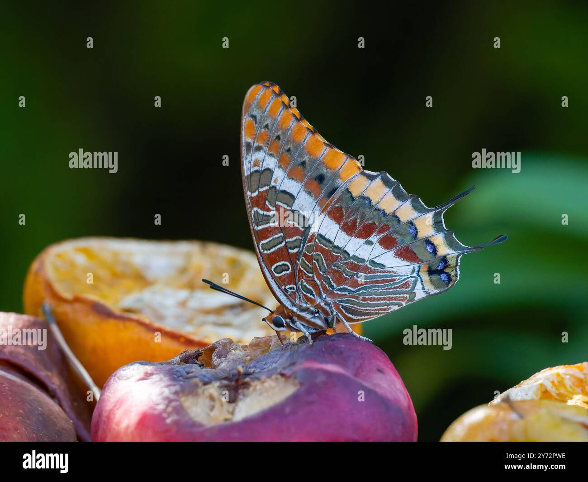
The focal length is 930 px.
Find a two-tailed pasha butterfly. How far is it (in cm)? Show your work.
Pixel: (334, 225)
Edge pixels: (242, 115), (411, 301)
Size in the image = sqrt((411 - 242)^2 + (301 - 115)^2) = 251 px
Actual size ≈ 4.8 cm
Depth = focal length * actual size / size in the image = 930 * 4.8 / 251 = 17.8 cm
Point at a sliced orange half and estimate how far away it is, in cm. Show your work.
Pixel: (146, 299)
Edge pixels: (24, 296), (341, 329)
Size in the image = sqrt((341 - 24)^2 + (329 - 296)^2) = 319 px
Actual size ≈ 7.7 cm
Depth = focal length * actual size / size in the image = 930 * 7.7 / 319 = 22.4 cm
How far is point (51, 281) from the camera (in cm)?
20.9
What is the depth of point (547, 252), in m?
0.26
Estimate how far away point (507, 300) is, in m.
0.26
